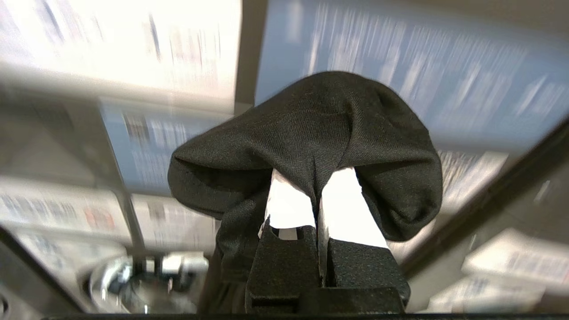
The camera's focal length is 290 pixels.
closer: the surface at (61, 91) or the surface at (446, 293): surface at (61, 91)
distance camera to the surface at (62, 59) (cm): 20.0
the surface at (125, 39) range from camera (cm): 18.9
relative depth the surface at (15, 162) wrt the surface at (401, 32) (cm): 9.4
